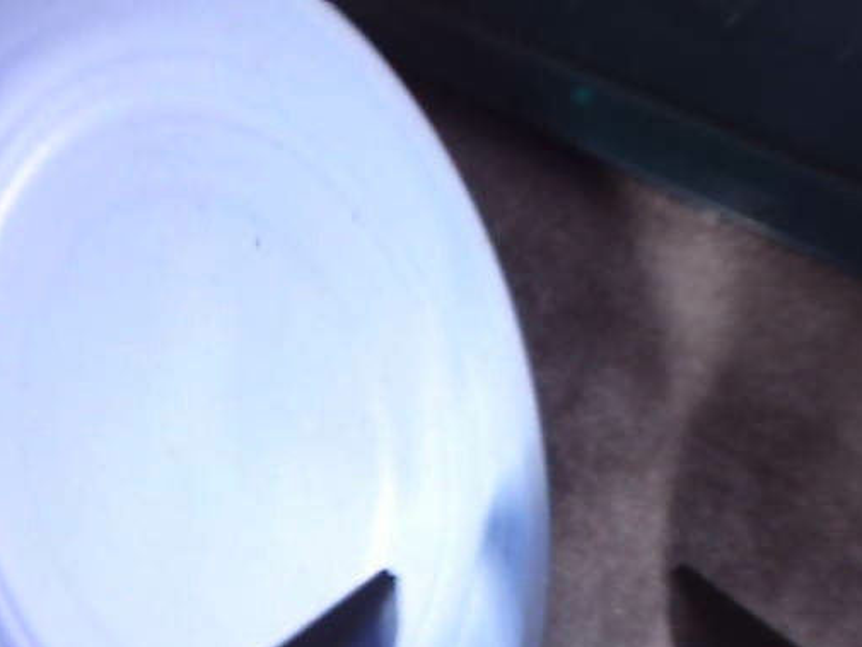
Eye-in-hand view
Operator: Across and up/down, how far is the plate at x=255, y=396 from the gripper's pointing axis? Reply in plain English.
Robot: It's 0.051m to the left and 0.023m up in the gripper's frame.
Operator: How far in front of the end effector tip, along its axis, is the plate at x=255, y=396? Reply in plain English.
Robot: 0.029m in the pointing direction.
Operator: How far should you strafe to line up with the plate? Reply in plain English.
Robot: Approximately 0.051m to the left.
